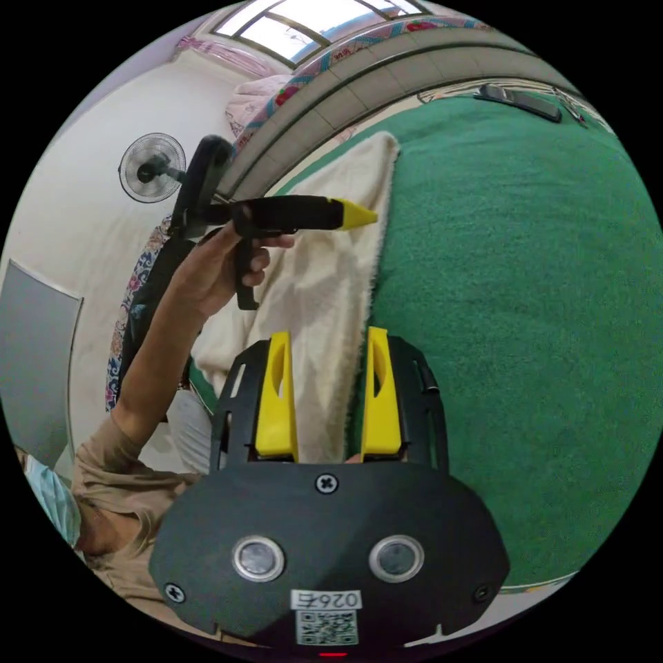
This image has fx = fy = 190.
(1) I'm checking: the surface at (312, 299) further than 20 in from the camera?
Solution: No.
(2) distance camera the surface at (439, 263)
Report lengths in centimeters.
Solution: That's 15.4 cm.
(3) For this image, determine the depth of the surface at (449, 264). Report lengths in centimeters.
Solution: That's 14.6 cm.
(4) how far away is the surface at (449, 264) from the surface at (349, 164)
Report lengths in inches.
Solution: Estimated: 11.0 in.
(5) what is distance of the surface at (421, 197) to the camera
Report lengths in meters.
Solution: 0.181 m or so.
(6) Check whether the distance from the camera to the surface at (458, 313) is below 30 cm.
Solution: Yes.
